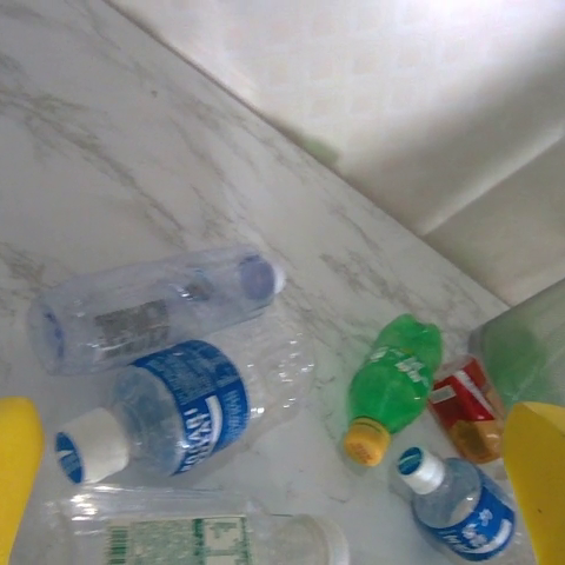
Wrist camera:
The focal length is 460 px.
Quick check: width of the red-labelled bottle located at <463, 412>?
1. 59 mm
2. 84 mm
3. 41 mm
1

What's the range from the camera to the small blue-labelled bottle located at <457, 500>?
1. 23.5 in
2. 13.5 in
2

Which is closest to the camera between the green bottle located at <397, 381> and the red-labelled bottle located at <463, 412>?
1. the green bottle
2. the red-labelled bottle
1

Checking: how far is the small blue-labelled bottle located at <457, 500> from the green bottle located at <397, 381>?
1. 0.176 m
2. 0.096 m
2

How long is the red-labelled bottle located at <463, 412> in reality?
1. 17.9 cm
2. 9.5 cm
2

